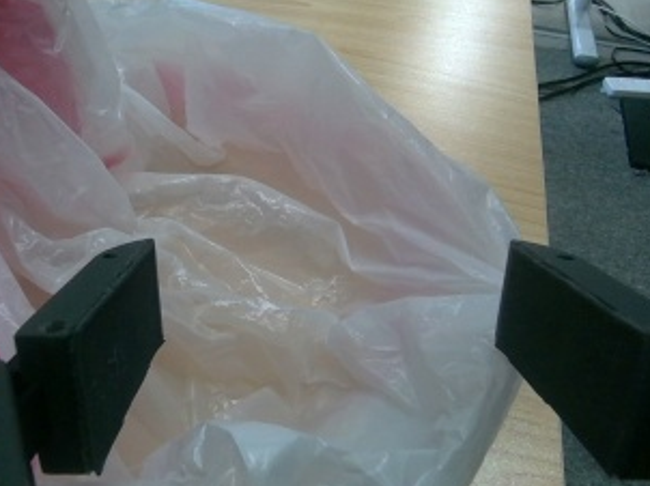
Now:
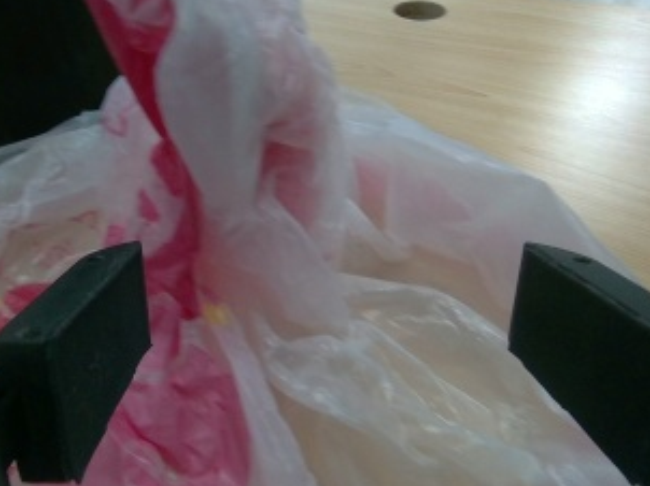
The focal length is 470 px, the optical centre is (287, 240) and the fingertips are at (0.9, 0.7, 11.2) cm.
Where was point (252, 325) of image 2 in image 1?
[0, 223]
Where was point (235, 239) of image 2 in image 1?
out of view
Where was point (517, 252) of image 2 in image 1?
[316, 128]
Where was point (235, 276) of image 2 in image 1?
out of view
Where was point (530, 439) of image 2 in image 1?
[339, 306]
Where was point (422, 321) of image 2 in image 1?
[225, 208]
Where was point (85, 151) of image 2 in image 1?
out of view
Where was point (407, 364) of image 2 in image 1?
[211, 254]
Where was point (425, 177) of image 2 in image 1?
[208, 54]
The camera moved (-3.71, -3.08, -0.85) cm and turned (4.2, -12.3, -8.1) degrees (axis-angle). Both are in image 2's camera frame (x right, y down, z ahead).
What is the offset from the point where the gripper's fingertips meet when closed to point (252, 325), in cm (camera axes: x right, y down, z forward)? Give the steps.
Same point in image 1: (0, 223)
Lens distortion: small
With the camera's turn undone = (0, 223) rotated by (-4.2, 12.3, 8.1) degrees = (127, 228)
Shift in x = 127 - 252 = -125 px
Pixels from centre = 127 - 287 = -160 px
Depth = (focal length * move right - pixels from centre * move ahead) / shift = (470 * (-3.71) - (-160) * (-0.85)) / (-125) = (-1743.7 - 136) / (-125) = -1879.7 / (-125) = 15.0 cm
Right of the camera = (x - centre x) * depth / focal length = (252 - 287) * 15.0 / 470 = -1.1 cm
Down from the camera = (y - centre y) * depth / focal length = (325 - 240) * 15.0 / 470 = 2.7 cm
From the fingertips = (right, down, depth) - fingertips = (-1.1, 2.7, 15.0) - (0.9, 0.7, 11.2) = (-2.0, 2.0, 3.8) cm
Between the fingers? no
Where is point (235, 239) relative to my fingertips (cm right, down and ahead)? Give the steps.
Same point in image 1: out of view, so can't triangulate
Depth ~ 12.9 cm
Right of the camera = (x - centre x) * depth / focal length = (235 - 287) * 12.9 / 470 = -1.4 cm
Down from the camera = (y - centre y) * depth / focal length = (239 - 240) * 12.9 / 470 = 0.0 cm
From the fingertips = (right, down, depth) - fingertips = (-1.4, 0.0, 12.9) - (0.9, 0.7, 11.2) = (-2.3, -0.7, 1.7) cm
Between the fingers? no
